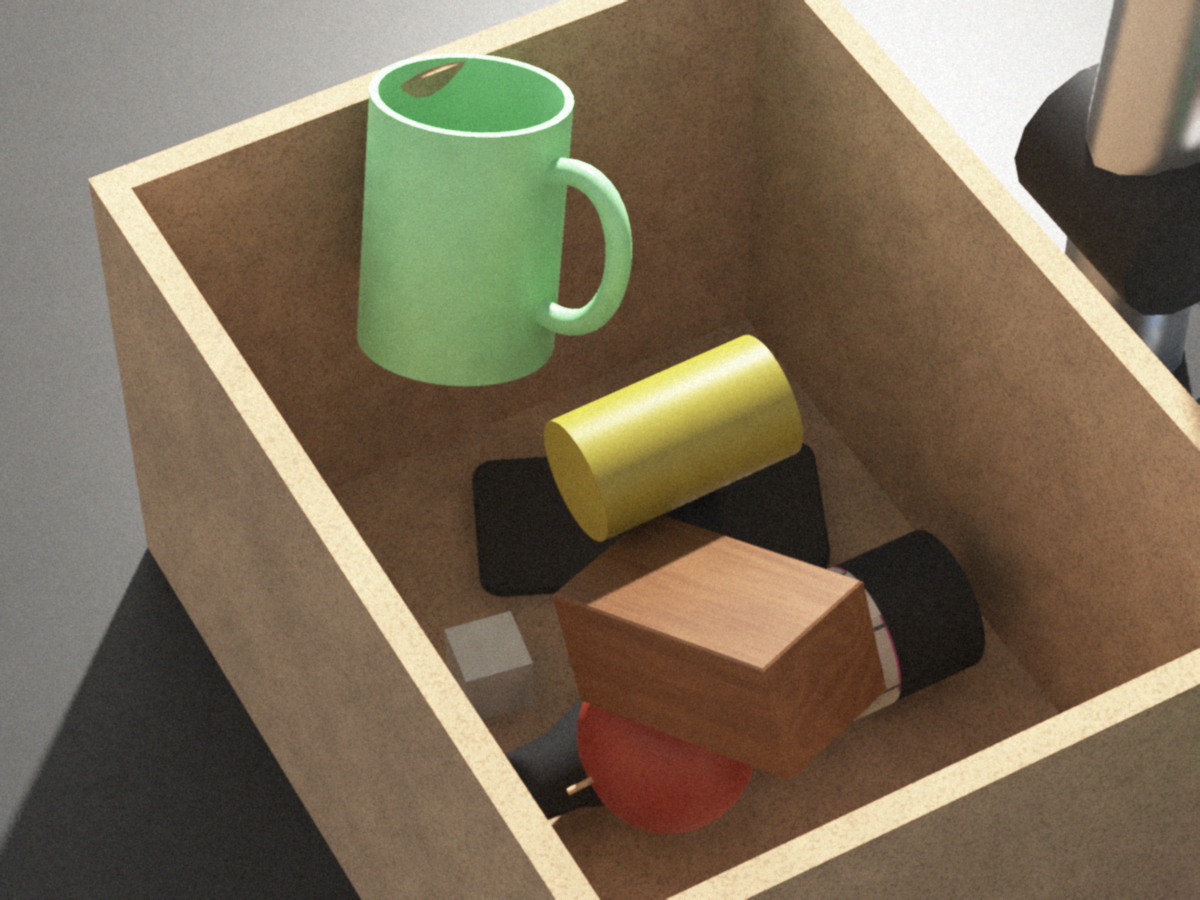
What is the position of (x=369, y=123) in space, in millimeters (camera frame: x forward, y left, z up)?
(1344, 88, 124)

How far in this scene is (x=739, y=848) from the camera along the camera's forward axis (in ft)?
4.588

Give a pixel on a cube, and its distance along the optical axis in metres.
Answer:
(491, 665), 1.423 metres

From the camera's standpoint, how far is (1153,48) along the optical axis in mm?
1371

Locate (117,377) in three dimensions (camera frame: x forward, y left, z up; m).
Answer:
(1.567, 0.214, 0.032)

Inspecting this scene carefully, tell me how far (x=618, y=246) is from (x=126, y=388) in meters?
0.222

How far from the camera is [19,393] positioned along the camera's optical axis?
156.2 cm

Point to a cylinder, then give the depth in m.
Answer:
(673,437), 1.282 m

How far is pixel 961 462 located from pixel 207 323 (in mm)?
328

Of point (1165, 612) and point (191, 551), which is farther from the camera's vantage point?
point (191, 551)

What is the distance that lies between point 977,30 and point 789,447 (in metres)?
0.467

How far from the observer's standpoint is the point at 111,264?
1358 millimetres

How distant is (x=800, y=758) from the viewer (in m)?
1.245

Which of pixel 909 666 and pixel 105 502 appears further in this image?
pixel 105 502

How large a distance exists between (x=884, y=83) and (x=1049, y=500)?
0.570 ft

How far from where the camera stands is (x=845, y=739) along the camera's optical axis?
1.433 metres

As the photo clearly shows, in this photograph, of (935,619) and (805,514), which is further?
(805,514)

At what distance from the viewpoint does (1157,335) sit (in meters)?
1.488

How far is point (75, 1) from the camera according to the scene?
1.729 m
